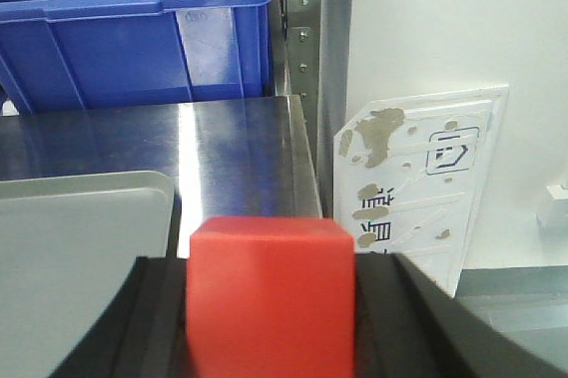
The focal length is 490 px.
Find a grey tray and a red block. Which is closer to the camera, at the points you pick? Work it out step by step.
Grey tray: pixel (40, 262), depth ≈ 43.0 cm
Red block: pixel (271, 306), depth ≈ 9.5 cm
Comparison: 9.5 < 43.0
Closer: red block
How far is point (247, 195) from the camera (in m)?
0.476
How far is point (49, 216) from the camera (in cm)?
46.9
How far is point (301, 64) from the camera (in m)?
0.677
